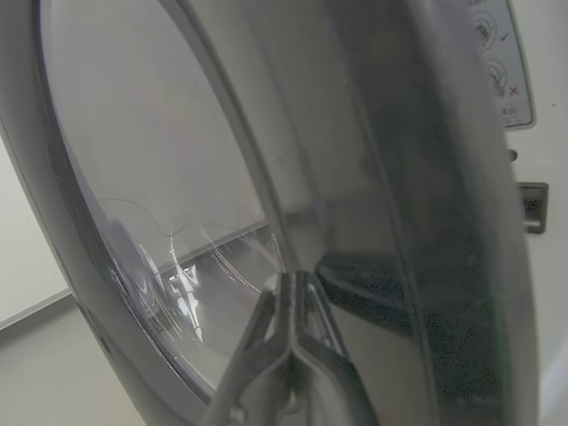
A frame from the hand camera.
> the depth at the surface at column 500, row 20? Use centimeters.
14.1 cm
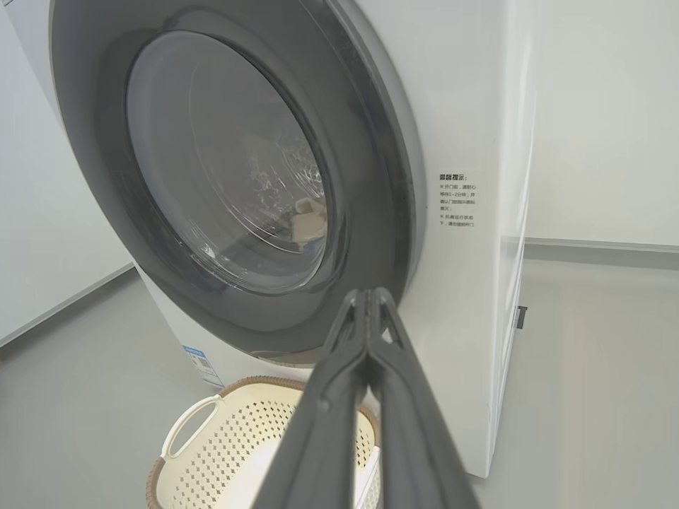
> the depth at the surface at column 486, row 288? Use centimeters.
29.8 cm
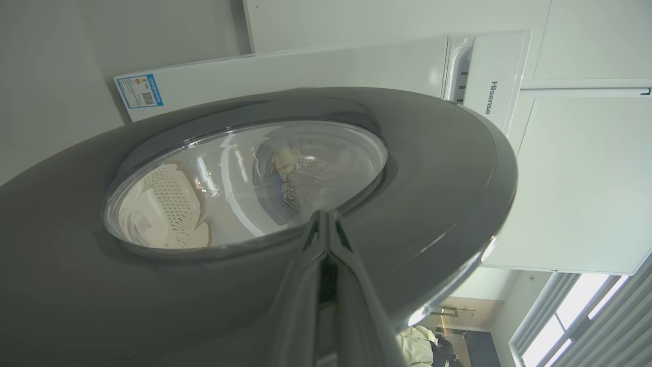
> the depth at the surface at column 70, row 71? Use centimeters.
49.0 cm
